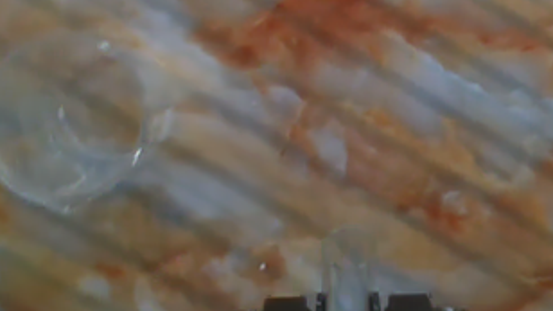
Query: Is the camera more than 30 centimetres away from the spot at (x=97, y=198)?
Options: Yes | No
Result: Yes
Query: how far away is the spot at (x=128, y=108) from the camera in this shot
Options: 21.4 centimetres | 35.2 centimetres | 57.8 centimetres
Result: 57.8 centimetres
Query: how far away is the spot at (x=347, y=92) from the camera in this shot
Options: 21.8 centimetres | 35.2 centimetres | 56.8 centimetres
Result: 56.8 centimetres
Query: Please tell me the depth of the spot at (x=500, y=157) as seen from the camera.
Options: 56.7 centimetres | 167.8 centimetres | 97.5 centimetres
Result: 56.7 centimetres
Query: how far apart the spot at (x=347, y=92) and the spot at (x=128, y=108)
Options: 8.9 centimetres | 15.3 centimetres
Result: 15.3 centimetres
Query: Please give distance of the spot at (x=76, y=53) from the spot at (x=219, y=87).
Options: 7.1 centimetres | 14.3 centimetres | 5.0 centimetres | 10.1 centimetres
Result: 10.1 centimetres
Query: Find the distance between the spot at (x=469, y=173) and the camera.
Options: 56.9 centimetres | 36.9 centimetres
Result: 56.9 centimetres
